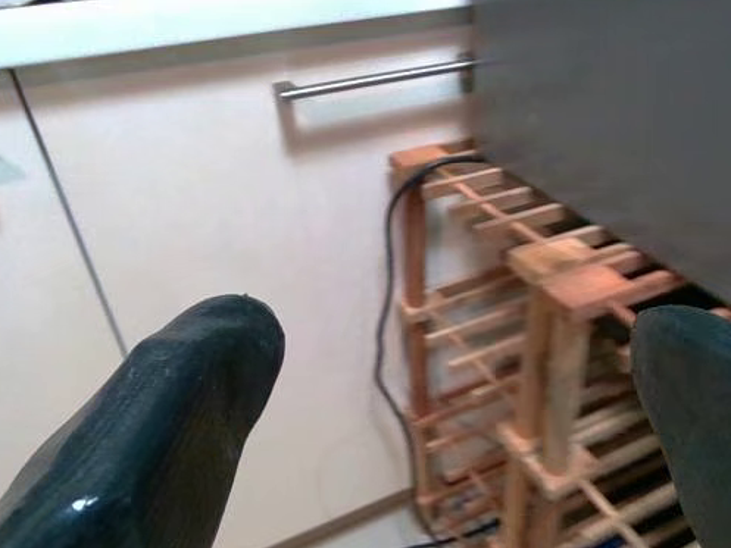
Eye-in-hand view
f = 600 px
The distance from the camera to the surface at <343, 441> is 791 mm.
Measured point to point, the surface at <561, 335> and the surface at <343, 254> are 296 mm apart.
The camera depth at the surface at <668, 406> is 89 mm.
